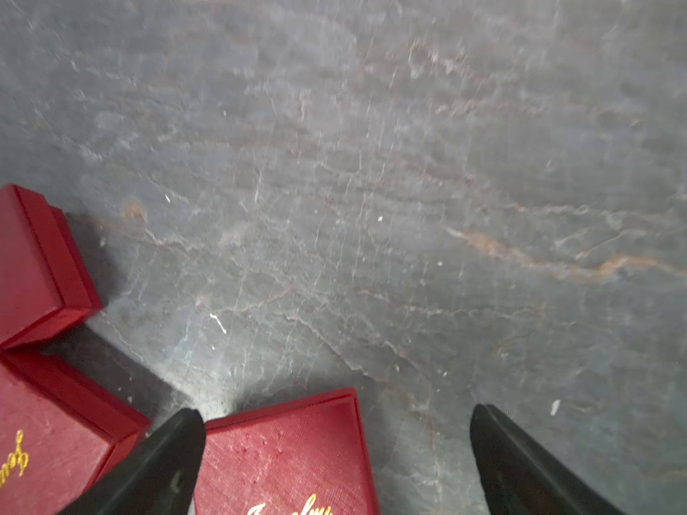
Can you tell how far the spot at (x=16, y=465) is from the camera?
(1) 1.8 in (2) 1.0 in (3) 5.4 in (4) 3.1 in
3

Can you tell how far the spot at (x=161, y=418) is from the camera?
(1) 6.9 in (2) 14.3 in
1

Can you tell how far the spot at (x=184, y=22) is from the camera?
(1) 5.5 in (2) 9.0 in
2

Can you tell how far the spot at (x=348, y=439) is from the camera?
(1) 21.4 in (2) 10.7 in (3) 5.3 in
3

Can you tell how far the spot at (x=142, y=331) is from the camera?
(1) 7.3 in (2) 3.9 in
1

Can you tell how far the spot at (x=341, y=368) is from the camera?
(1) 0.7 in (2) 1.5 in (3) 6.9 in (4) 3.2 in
3

